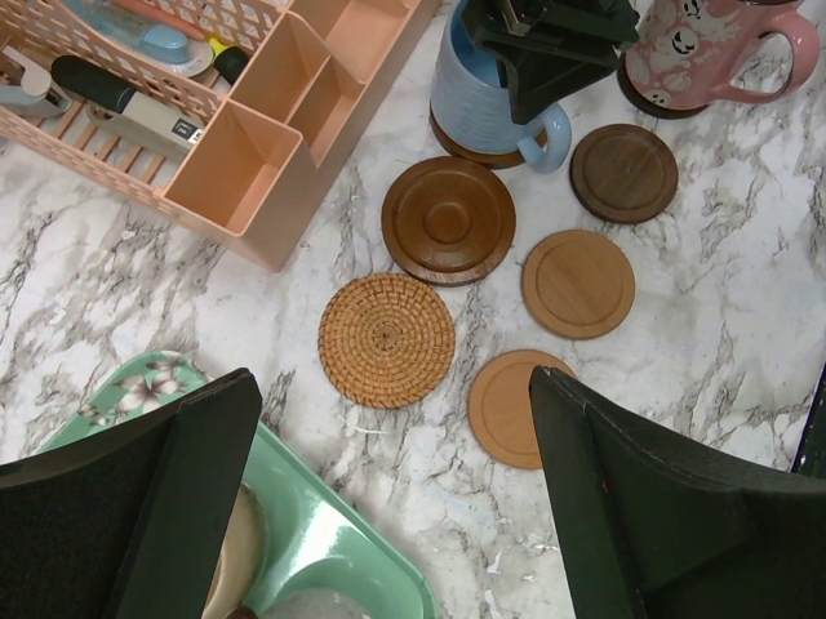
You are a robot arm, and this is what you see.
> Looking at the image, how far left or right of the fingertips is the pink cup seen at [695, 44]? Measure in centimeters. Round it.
right 21
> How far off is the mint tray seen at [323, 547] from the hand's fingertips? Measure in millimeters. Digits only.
272
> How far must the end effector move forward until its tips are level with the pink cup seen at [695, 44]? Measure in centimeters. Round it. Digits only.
29
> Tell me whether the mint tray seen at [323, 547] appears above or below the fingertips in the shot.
below
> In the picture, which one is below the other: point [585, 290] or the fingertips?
the fingertips
